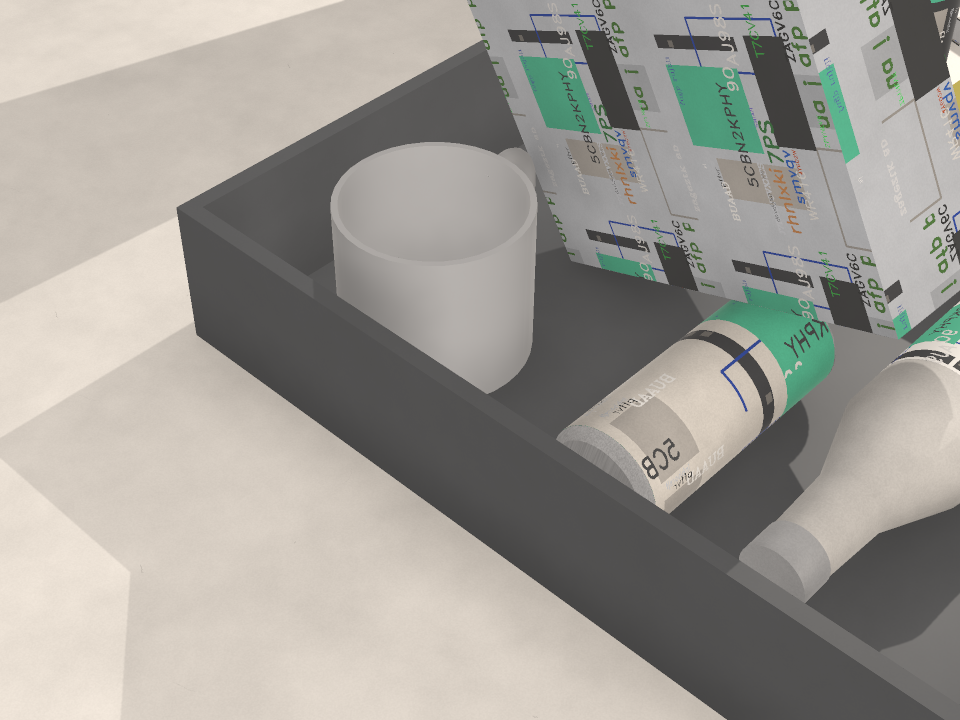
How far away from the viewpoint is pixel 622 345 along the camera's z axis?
724 millimetres

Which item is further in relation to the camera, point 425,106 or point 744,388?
point 425,106

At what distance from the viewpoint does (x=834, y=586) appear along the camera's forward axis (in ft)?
2.028

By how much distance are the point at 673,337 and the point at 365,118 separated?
179 millimetres

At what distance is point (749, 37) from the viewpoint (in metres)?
0.564

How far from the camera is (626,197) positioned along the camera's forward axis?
69.4 centimetres

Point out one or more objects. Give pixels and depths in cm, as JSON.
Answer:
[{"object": "can", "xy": [703, 400], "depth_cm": 62.5}]

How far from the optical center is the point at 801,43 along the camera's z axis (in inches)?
21.39

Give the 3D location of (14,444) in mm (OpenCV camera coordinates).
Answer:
(-204, 37, 679)

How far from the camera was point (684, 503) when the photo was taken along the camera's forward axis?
0.651 metres

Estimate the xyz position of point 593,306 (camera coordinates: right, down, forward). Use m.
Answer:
(0.055, -0.026, 0.745)

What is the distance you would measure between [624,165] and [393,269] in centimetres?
11.6

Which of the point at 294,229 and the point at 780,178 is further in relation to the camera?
the point at 294,229

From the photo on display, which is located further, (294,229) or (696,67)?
(294,229)

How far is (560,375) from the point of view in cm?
70.9

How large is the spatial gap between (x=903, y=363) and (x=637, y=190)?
0.452ft

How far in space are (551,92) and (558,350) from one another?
4.67 inches

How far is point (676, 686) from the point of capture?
58.6cm
